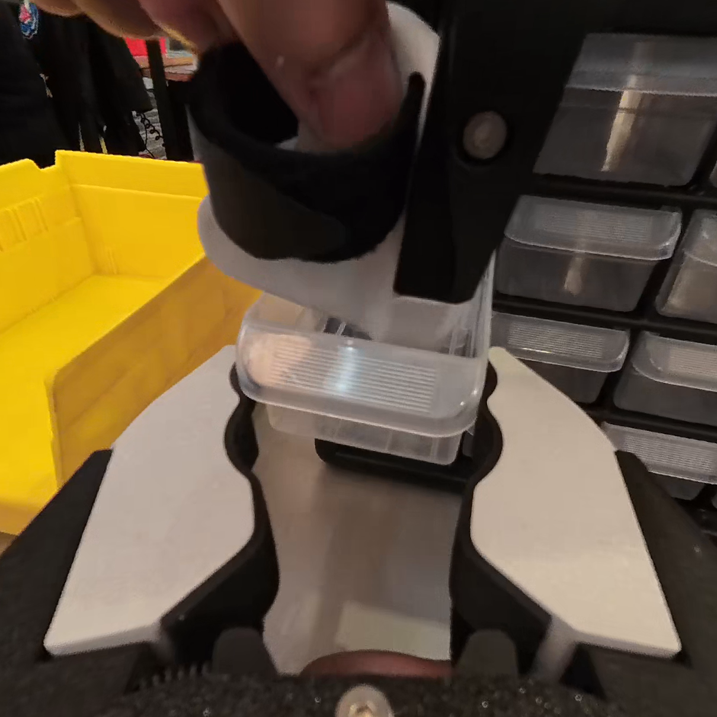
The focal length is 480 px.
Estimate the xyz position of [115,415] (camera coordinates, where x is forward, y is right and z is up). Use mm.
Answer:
(202, -101, -25)

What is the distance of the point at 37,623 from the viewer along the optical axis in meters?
0.06

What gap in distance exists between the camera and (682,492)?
0.723ft

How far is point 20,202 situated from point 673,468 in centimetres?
46.2

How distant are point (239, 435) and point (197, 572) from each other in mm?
32

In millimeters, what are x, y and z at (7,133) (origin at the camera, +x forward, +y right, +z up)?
(1027, -716, 454)

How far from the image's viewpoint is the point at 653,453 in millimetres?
205

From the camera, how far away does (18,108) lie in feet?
3.41

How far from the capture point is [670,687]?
0.172 feet

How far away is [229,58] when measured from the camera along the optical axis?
78 mm

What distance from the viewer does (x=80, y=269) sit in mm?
436

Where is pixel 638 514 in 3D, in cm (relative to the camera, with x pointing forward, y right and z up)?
(7.5, 4.5, -2.6)

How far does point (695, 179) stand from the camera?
158mm

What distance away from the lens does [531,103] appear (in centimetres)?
6.1

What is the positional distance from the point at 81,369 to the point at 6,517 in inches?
2.78
